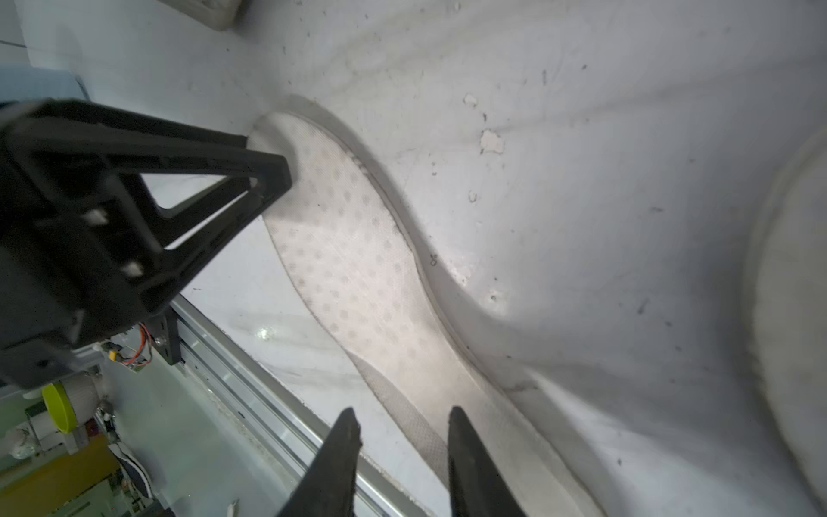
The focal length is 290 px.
Relative to where the hand is now, is the off-white fabric insole seen at <349, 259> left or right? -> left
Tell me the distance between the camera and the off-white fabric insole seen at <349, 259>. I need it in meters. -> 0.140
